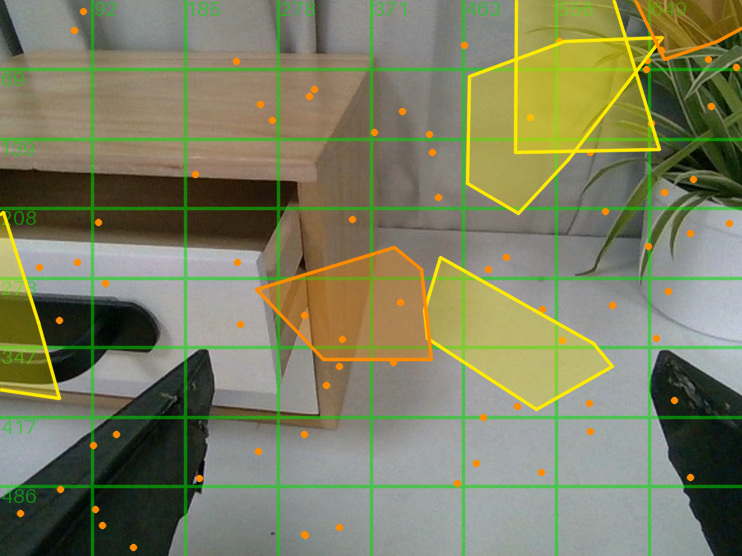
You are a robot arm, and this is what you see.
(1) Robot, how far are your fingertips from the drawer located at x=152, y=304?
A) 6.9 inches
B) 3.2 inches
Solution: A)
